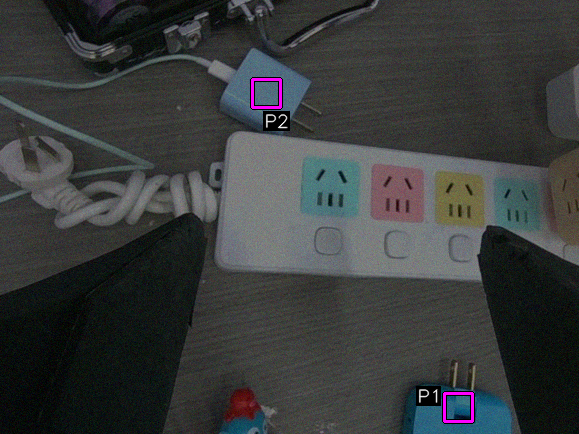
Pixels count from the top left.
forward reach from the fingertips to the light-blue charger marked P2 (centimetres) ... 13.5
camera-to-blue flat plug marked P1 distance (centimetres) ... 27.5
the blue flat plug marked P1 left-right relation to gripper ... right
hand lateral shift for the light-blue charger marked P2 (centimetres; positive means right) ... -4.8
